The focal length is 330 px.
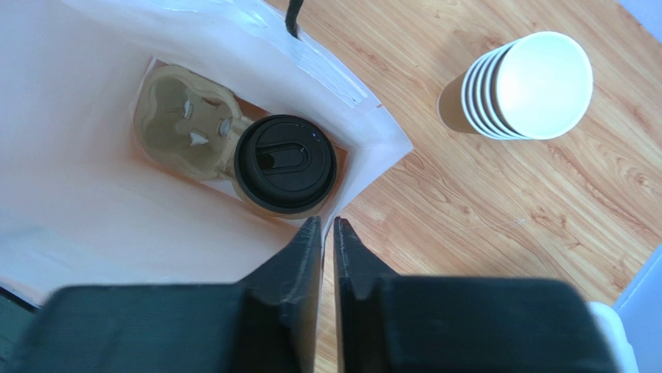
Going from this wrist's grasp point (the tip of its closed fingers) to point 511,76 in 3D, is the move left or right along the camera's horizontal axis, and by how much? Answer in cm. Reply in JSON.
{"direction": "right", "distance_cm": 15.4}

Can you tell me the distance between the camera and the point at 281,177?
276mm

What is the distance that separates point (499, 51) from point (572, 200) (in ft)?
0.905

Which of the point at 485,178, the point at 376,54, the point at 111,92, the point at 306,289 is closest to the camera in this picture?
the point at 306,289

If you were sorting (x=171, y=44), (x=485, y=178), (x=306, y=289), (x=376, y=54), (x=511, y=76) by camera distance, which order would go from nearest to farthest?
(x=306, y=289), (x=171, y=44), (x=511, y=76), (x=376, y=54), (x=485, y=178)

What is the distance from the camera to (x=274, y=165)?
0.278 metres

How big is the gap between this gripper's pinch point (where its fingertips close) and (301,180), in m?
0.133

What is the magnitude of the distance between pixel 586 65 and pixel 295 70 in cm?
25.7

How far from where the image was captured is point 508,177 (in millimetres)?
435

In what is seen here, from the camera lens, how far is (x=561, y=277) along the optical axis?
45.6 cm

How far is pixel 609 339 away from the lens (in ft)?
1.144

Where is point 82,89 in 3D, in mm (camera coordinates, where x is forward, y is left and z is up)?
(263, 195, 76)

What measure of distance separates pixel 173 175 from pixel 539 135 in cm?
35.6

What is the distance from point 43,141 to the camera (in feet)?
0.812

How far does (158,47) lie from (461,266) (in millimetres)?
422

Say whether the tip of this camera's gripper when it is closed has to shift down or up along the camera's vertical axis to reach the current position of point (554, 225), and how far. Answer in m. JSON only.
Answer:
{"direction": "down", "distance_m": 0.037}

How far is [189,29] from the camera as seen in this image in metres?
0.207

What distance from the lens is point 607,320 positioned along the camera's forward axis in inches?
13.65

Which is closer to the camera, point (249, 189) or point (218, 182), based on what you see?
point (249, 189)

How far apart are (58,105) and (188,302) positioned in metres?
0.294

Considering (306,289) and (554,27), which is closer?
(306,289)

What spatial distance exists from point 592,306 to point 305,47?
1.279 ft

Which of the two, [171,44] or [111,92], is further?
[111,92]

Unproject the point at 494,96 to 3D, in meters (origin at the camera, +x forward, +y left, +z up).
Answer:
(0.281, -0.142, 0.075)

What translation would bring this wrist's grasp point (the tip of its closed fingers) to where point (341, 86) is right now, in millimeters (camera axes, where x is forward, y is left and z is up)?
(35, -9, 72)

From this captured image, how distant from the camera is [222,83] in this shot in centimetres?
31.5

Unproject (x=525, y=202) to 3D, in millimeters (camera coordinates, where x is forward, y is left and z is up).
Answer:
(441, -264, -23)
